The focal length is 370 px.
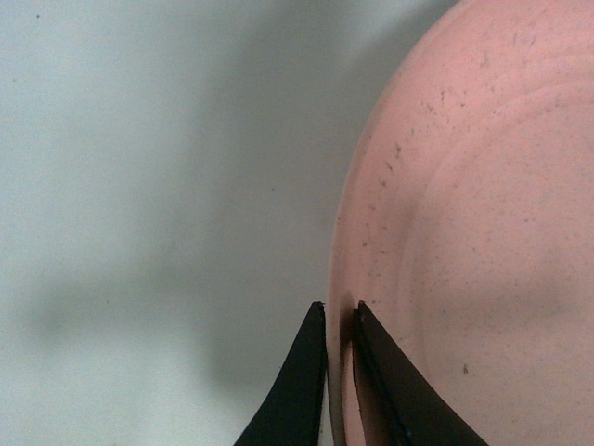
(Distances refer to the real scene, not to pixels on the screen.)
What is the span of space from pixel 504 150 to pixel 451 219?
0.100 feet

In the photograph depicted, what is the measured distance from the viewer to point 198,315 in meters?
0.12

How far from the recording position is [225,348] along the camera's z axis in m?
0.12

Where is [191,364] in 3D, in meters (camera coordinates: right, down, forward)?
(-0.032, 0.042, 0.114)

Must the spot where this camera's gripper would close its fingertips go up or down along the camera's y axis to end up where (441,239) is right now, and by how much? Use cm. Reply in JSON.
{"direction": "up", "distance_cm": 1.8}

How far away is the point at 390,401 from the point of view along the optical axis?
68mm

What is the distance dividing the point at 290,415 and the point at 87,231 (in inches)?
3.42

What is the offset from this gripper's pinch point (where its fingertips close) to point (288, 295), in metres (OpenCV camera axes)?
(-0.012, 0.000, 0.015)

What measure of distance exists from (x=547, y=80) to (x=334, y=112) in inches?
2.91

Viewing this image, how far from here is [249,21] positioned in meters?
0.12

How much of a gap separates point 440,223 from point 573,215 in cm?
4.5

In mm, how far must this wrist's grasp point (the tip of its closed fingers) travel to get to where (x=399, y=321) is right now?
26

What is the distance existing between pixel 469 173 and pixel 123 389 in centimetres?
12.8

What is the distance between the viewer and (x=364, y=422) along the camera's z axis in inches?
3.28

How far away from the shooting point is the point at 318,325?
8.6 cm

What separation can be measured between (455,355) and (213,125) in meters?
0.10

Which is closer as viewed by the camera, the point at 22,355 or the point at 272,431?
the point at 272,431

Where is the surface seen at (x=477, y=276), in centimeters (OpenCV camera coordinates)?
(5.7, 1.5, 11.7)

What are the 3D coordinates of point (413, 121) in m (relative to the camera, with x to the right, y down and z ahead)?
(0.036, -0.033, 0.113)

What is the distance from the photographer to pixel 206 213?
118 mm

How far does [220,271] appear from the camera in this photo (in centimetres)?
11.7

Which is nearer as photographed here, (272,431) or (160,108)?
(272,431)

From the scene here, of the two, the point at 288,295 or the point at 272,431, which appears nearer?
the point at 272,431

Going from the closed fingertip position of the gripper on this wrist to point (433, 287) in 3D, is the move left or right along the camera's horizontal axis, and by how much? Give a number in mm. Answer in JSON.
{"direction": "right", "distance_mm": 34}

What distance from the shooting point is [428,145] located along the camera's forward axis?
0.12 m
